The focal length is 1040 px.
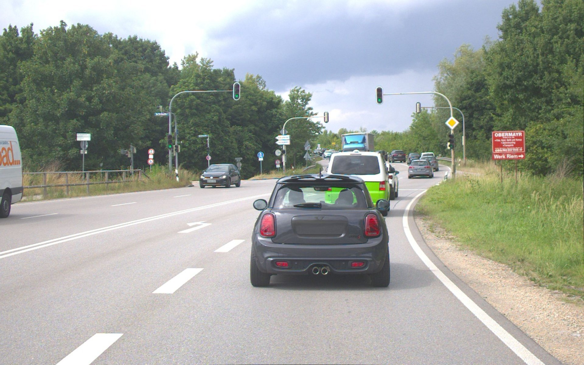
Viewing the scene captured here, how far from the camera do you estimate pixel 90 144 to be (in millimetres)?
63279

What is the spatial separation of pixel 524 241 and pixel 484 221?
18.3ft

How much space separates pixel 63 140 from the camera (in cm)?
6313

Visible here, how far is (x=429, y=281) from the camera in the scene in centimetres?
1387

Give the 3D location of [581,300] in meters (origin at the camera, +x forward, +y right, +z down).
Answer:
(12.18, 3.41, 1.42)

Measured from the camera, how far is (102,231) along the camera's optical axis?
2396 centimetres

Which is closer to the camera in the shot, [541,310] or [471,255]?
[541,310]

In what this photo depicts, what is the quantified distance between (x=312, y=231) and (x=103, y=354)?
428 cm

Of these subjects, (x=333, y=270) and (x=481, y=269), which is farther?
(x=481, y=269)

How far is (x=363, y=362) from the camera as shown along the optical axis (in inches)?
324

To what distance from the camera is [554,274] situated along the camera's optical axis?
47.7 feet

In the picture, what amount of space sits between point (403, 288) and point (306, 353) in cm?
473

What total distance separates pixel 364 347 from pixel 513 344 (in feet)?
4.22

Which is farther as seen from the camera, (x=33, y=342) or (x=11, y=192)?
(x=11, y=192)

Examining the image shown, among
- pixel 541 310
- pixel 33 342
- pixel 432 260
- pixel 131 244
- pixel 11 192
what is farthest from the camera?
pixel 11 192

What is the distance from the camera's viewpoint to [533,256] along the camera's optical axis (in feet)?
57.4

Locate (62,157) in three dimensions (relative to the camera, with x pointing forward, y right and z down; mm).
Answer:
(62316, -13614, -1257)

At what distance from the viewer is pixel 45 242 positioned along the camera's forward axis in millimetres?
20258

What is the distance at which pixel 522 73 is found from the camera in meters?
56.1

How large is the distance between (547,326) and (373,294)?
2505 mm

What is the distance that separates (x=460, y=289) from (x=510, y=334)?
136 inches

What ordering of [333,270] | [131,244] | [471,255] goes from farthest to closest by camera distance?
[131,244] > [471,255] > [333,270]

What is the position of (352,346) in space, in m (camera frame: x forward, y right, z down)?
(9.01, 0.54, 1.44)
